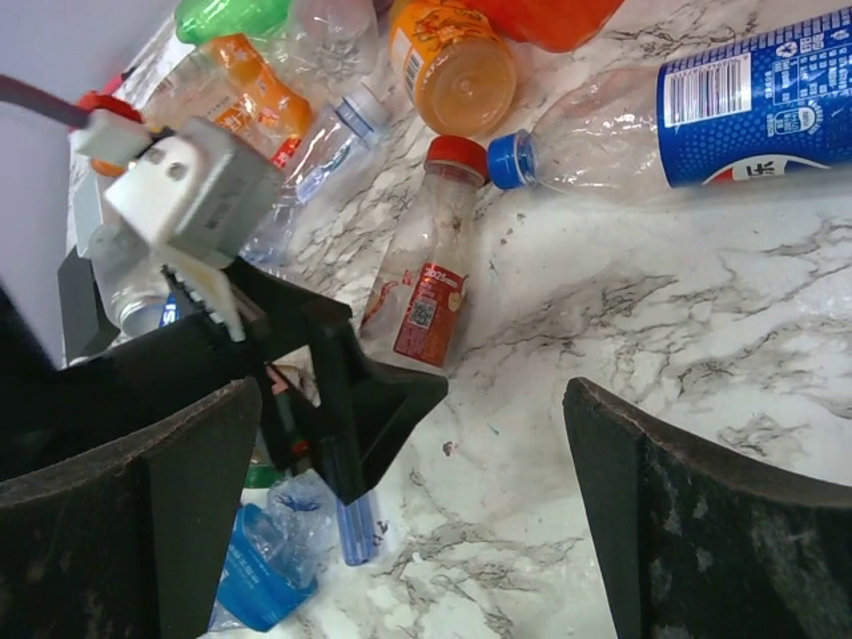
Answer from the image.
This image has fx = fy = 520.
Q1. Find the distance between the orange bottle at (557, 25) and the camera. I need it in cm.
A1. About 30.0 cm.

Q2. Camera view: the crushed blue-label bottle at (755, 107) left or right of the gripper?
A2. Right.

Q3. Does the orange bottle at (557, 25) appear on the left or right relative to the tool tip?
A3. Right.

